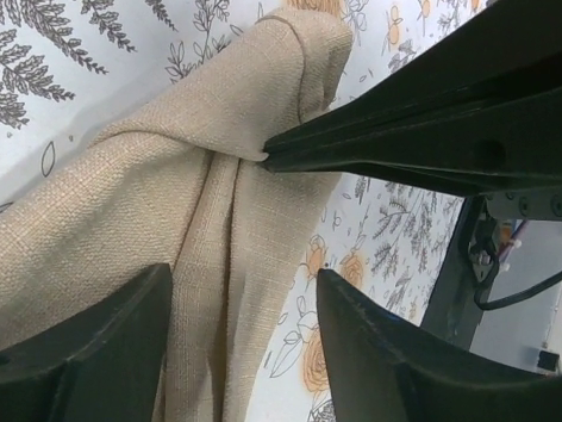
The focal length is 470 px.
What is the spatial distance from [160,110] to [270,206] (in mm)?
61

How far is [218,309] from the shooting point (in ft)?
0.518

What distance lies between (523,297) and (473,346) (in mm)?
73

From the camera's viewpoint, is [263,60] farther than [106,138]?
Yes

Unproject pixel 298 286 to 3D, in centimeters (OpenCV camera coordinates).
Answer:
(0.8, 3.5, 21.9)

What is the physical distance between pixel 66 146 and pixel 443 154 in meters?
0.102

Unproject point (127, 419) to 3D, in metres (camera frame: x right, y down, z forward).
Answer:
(-0.034, 0.046, 0.100)

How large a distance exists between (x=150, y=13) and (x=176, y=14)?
0.035ft

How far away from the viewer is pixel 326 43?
0.163m

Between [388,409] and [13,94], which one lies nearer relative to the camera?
[388,409]

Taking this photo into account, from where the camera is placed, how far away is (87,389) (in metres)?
0.074

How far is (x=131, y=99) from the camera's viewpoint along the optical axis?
14.0cm

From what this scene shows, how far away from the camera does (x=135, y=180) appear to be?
0.130m

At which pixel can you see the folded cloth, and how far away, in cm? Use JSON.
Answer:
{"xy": [112, 229], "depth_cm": 12.9}

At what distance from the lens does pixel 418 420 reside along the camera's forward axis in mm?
65

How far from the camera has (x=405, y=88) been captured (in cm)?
13.3

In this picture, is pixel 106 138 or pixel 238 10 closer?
pixel 106 138

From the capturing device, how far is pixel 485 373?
6.9cm
